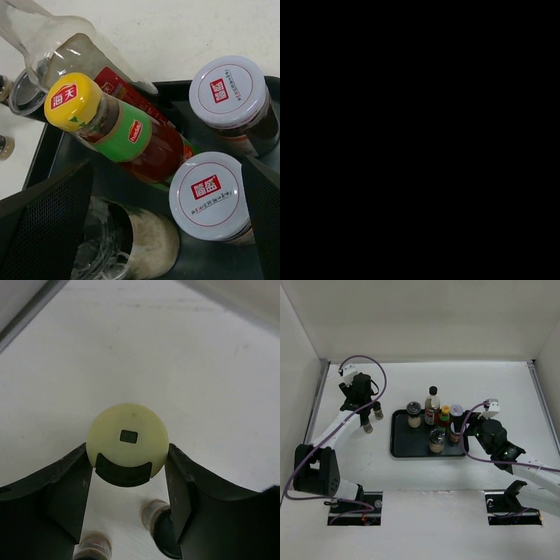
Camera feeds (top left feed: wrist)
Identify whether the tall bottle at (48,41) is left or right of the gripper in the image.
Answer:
Left.
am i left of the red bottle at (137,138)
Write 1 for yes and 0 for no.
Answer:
0
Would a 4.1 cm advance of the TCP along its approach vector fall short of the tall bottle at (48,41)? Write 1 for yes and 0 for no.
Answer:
1
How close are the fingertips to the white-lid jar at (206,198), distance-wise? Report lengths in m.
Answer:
0.068 m.
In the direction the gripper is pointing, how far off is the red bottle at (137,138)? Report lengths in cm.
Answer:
3.8 cm.
